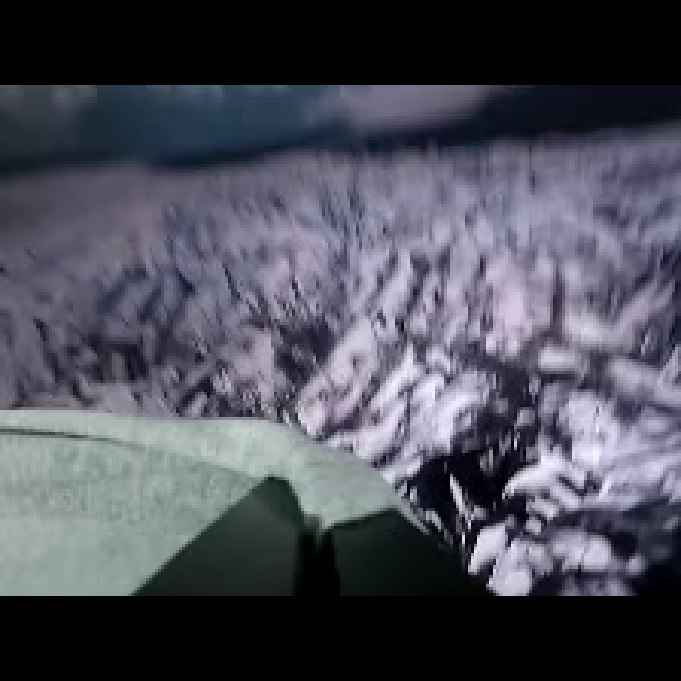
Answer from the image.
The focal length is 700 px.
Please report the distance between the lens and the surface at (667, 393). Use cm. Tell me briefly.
Roughly 51 cm from the viewpoint.
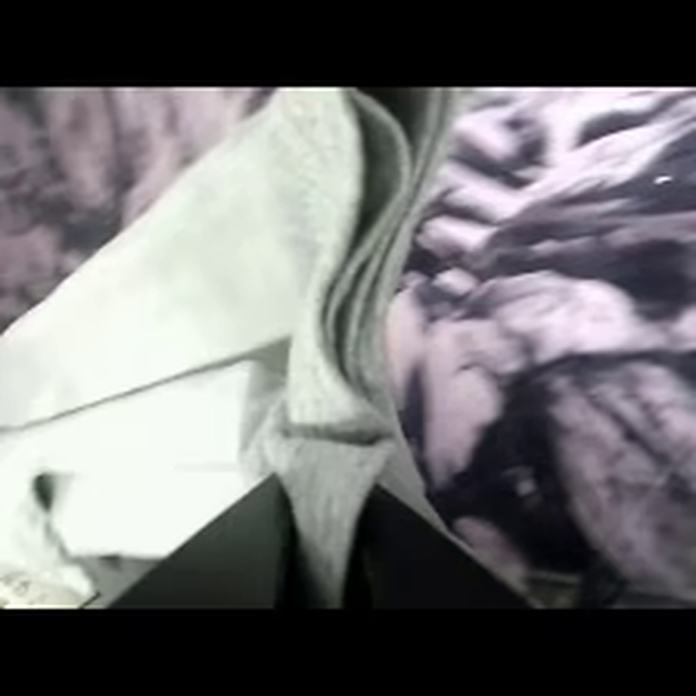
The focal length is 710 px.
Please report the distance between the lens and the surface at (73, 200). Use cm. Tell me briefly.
Roughly 34 cm from the viewpoint.
